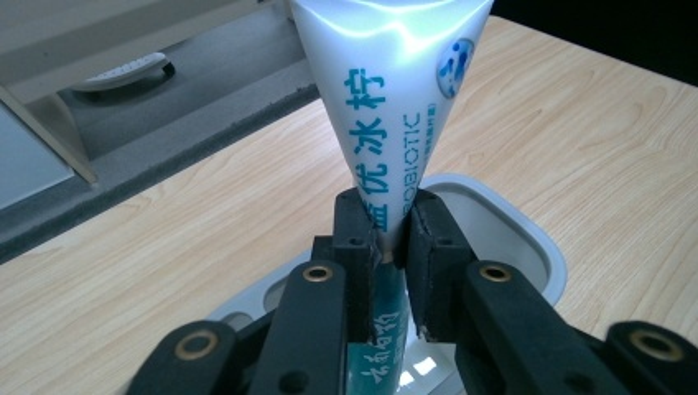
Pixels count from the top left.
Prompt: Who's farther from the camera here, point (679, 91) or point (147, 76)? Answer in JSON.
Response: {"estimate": "point (147, 76)"}

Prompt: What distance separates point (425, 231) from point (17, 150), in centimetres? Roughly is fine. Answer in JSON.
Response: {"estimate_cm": 145}

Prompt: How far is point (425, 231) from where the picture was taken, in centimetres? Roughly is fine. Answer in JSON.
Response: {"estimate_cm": 8}

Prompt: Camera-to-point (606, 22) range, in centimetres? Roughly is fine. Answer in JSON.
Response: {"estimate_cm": 98}

